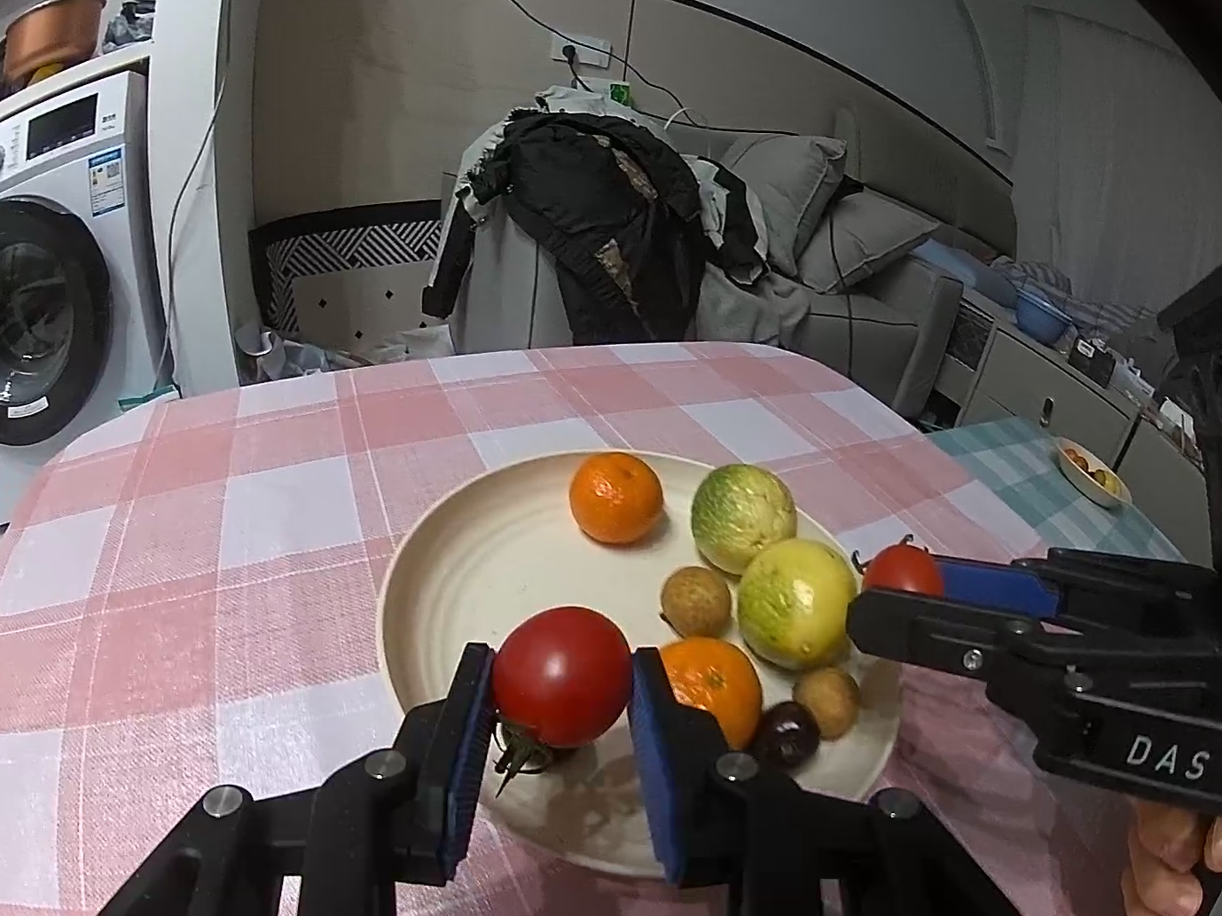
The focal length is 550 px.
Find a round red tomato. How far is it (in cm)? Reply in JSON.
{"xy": [563, 674], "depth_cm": 10.6}
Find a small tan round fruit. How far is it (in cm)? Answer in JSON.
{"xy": [696, 601], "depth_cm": 19.5}
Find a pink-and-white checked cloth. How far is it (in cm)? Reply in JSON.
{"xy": [168, 626], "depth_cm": 18.6}
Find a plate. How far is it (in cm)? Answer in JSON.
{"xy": [498, 550], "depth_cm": 23.5}
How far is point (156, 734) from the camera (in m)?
0.15
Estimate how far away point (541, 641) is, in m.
0.11
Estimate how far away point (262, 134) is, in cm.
97.2
